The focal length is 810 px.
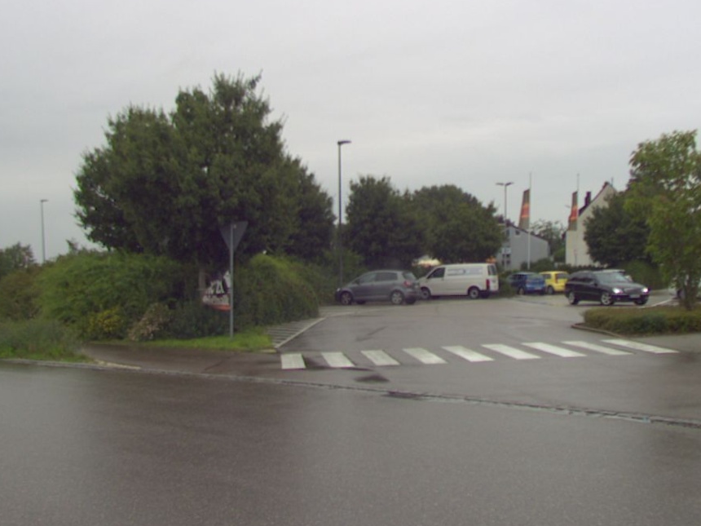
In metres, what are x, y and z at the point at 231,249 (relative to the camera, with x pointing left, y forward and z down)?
(2.74, 18.65, -0.29)

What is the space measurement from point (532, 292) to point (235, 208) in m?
35.5

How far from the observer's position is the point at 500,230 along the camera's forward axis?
52803 millimetres

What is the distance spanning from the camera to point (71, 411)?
957cm

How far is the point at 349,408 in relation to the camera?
958 centimetres

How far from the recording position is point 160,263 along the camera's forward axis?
23.2 metres

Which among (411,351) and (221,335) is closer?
(411,351)

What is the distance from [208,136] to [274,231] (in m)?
2.77

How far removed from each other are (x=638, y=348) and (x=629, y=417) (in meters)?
6.55

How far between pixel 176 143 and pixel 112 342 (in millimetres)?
5910

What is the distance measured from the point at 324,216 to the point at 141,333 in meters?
23.6

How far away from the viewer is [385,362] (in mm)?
14295

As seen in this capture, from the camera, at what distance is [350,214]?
4689 centimetres

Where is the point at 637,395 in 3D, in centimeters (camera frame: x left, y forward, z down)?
(-347, 997, 156)

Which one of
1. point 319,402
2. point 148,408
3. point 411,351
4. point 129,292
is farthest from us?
point 129,292

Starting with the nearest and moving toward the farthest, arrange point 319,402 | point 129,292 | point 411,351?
point 319,402
point 411,351
point 129,292

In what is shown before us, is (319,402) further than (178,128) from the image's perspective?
No

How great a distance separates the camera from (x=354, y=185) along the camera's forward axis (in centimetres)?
4664

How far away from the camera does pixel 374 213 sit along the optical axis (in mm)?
45595

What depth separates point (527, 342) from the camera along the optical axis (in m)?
16.6

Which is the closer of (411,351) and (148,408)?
(148,408)

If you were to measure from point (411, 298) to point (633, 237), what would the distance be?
26.4m

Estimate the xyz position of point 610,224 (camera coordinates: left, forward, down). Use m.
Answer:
(-18.31, 58.19, -2.58)
